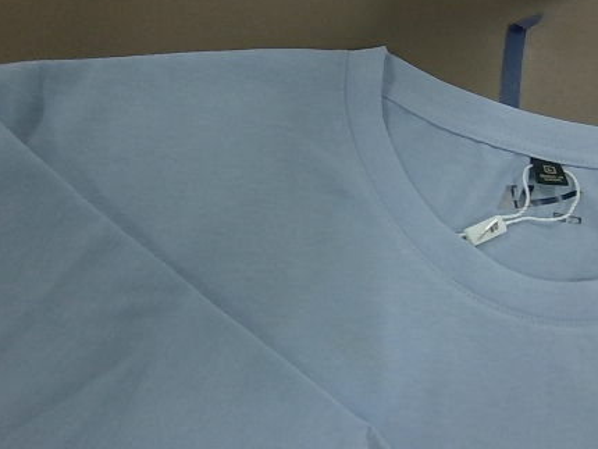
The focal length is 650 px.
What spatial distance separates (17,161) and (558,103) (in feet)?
0.774

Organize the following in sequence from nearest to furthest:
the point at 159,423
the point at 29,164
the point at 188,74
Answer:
the point at 159,423, the point at 29,164, the point at 188,74

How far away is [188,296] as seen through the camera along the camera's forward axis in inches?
9.52

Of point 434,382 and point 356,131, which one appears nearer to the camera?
point 434,382

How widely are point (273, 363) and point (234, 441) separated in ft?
0.094

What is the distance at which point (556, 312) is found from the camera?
0.850 ft

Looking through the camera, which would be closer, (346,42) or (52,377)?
(52,377)

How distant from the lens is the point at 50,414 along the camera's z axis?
222 mm

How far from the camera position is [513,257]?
266 mm

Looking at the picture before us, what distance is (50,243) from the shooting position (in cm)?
24.2

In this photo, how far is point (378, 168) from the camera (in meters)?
0.271

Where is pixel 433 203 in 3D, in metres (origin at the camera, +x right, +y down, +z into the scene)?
(0.057, -0.009, 0.269)

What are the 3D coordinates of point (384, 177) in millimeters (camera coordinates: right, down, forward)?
(36, -20, 270)

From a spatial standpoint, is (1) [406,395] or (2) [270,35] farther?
(2) [270,35]

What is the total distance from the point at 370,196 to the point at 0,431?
0.154 metres

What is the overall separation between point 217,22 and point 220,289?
12.1 centimetres

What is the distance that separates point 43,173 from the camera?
251 mm

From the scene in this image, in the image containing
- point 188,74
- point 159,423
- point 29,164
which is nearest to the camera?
point 159,423

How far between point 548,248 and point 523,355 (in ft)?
0.160

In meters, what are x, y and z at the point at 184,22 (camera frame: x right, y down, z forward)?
(-0.050, -0.088, 0.284)

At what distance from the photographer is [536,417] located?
0.243m

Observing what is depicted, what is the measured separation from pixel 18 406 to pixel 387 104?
0.182 meters

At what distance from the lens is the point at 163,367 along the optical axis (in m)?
0.232
